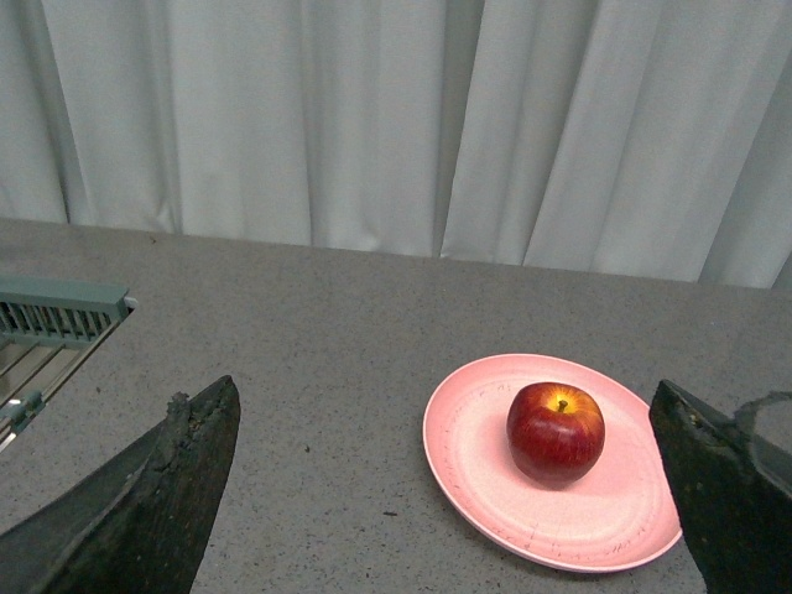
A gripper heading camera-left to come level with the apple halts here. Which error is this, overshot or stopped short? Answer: overshot
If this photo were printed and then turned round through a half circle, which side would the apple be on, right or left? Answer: left
